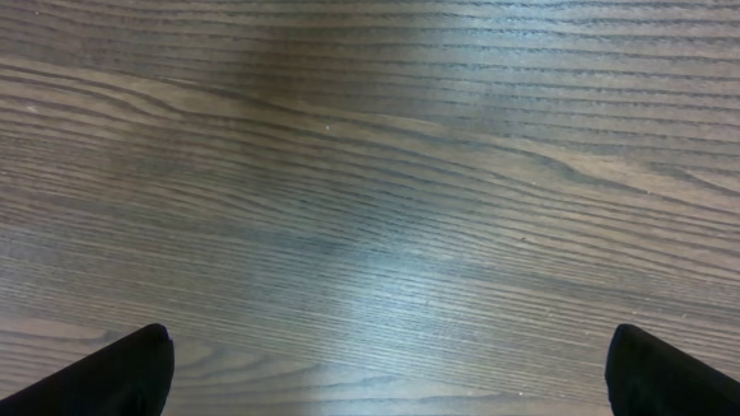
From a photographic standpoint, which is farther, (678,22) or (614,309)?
(614,309)

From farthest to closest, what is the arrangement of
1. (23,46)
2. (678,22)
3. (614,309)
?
(614,309) → (23,46) → (678,22)

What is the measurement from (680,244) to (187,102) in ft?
0.86

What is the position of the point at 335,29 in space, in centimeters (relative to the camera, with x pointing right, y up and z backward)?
(-1.5, 7.9, -18.2)

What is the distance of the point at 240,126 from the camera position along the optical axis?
20.3 centimetres

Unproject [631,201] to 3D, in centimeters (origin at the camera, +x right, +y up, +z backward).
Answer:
(13.2, 0.3, -20.5)

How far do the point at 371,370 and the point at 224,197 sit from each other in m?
0.14

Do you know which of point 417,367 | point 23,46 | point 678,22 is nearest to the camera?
point 678,22

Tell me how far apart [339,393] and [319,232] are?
12.1 centimetres

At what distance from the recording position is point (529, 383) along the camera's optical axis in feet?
0.85

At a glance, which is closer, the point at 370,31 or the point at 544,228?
the point at 370,31

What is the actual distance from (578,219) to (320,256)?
13.9cm

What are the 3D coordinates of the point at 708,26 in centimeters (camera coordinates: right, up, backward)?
(14.5, 7.8, -17.0)

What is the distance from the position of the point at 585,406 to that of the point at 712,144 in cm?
17.8

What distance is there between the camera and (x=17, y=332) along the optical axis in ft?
0.89

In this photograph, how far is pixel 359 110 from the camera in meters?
0.20

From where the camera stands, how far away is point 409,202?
0.702ft

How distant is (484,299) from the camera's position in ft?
0.77

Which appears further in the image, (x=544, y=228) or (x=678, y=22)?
(x=544, y=228)

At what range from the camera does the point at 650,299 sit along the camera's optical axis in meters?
0.23

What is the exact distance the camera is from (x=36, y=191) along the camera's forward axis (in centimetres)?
22.6

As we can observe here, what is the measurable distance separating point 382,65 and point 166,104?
0.349 ft

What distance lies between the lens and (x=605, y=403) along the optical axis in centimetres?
26.3
